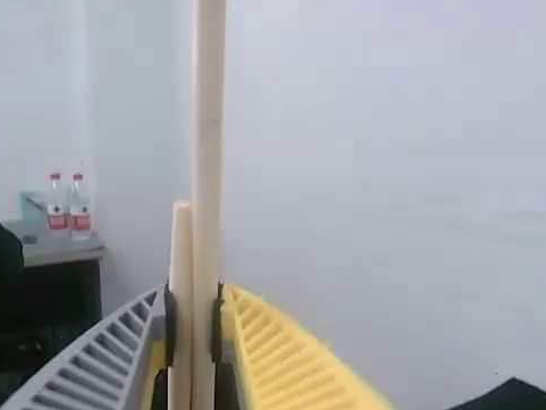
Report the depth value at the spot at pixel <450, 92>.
Maybe 0.774 m.
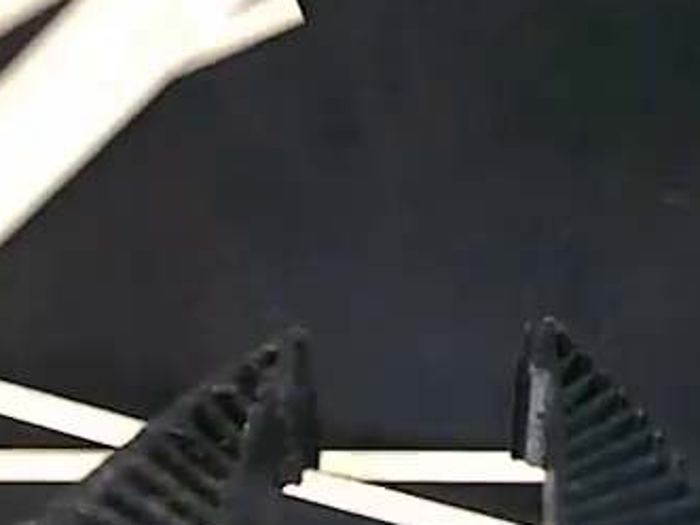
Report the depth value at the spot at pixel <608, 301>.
Maybe 0.191 m.
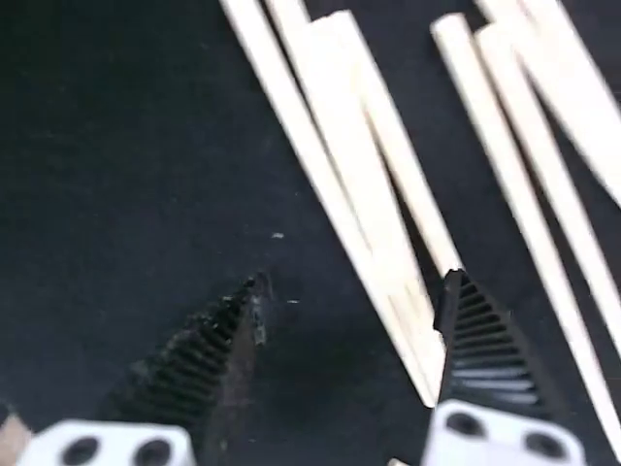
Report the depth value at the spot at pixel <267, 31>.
Maybe 0.107 m.
